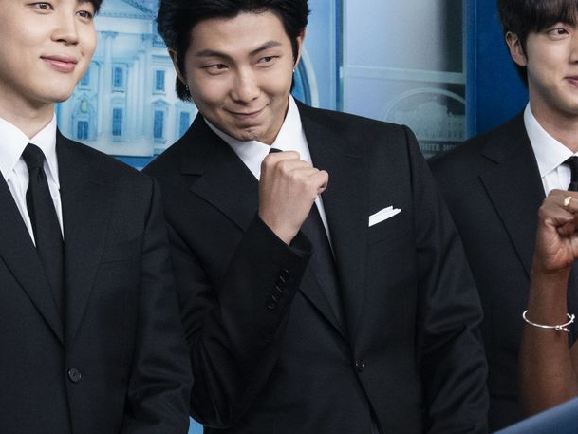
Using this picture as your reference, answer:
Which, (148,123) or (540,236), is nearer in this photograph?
(540,236)

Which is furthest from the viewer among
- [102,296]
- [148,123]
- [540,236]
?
[148,123]

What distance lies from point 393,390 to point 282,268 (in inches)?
12.8

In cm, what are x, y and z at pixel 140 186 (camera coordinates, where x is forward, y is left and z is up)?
(266, 24, 5)

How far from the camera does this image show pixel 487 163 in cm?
319

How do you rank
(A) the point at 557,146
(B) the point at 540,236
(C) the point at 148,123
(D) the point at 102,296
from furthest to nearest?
(C) the point at 148,123, (A) the point at 557,146, (D) the point at 102,296, (B) the point at 540,236

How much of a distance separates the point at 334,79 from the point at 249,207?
5.49 feet

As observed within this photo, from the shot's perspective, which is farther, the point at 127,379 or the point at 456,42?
the point at 456,42

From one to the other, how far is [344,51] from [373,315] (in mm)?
1719

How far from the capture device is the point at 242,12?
2.82 m

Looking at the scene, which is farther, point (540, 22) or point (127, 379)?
point (540, 22)

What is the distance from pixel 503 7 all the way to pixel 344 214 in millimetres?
838

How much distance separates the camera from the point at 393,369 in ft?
9.03

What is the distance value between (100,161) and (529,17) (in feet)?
3.60

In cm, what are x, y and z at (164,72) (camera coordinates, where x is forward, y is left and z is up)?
(432, 33, 38)

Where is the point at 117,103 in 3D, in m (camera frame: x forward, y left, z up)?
(4.24, 0.45, 0.29)

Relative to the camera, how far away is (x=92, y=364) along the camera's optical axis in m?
2.47

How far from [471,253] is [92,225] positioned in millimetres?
880

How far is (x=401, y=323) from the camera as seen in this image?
110 inches

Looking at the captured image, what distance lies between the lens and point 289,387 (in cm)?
268

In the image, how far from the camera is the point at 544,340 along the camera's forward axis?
187 centimetres

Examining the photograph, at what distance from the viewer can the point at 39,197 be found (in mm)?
2544

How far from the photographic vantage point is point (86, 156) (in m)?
2.68
